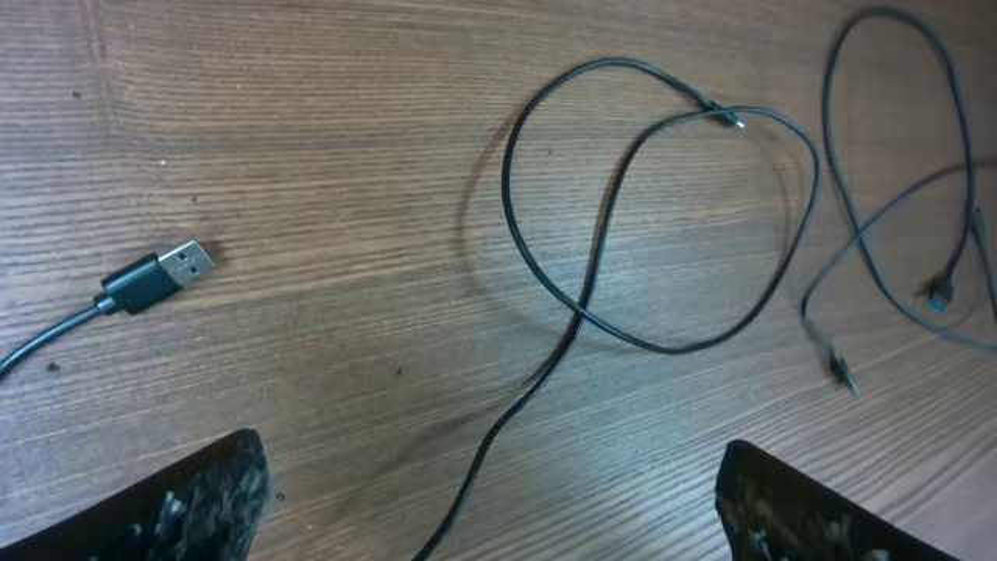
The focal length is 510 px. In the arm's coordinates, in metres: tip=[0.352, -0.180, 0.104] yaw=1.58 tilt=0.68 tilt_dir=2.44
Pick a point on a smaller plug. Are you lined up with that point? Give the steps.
Smaller plug: at (838, 366)
Where the gripper would land if lowered straight down: (357, 376)
Offset right in the picture ≈ 0.345 m
Offset up in the picture ≈ -0.014 m
Picture right, in the arm's axes = (cos(yaw), sin(yaw)) = (cos(1.58), sin(1.58)) = (-0.009, 1.000)
Picture up, in the arm's axes = (-sin(yaw), cos(yaw)) = (-1.000, -0.009)
Move = offset right · picture right + offset up · picture up = 0.345 · (-0.009, 1.000) + (-0.014) · (-1.000, -0.009) = (0.011, 0.345) m
Goal = tip + move = (0.352, -0.180) + (0.011, 0.345) = (0.363, 0.165) m
Distance to move = √(0.011² + 0.345²) = 0.345 m
Lined up (within 0.02 m)? 0.345 ≥ 0.02, so no
